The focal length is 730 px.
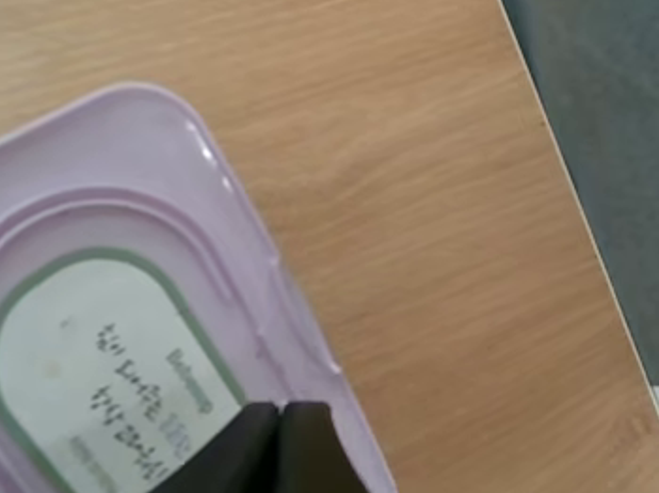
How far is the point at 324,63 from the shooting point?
8.89 inches

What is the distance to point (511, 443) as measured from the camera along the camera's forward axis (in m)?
0.226

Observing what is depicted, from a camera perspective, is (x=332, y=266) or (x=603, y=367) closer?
(x=332, y=266)

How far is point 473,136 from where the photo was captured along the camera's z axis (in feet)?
0.776

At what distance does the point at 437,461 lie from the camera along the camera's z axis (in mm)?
219

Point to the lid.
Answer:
(102, 335)

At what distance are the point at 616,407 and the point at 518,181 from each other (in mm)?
82

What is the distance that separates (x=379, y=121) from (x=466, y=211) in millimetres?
40

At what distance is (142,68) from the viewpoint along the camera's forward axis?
0.692ft

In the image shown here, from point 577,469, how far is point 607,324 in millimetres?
49

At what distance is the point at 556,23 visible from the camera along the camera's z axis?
23.9 centimetres

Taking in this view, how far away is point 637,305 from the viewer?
24.3 cm

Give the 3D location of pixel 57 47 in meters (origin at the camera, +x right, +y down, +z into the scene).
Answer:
(-0.075, -0.055, 0.205)

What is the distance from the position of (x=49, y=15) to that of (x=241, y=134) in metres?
0.062

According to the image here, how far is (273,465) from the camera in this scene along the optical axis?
0.325ft

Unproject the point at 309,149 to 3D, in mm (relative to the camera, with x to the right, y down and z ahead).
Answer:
(-6, -29, 221)

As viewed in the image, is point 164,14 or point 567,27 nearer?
point 164,14
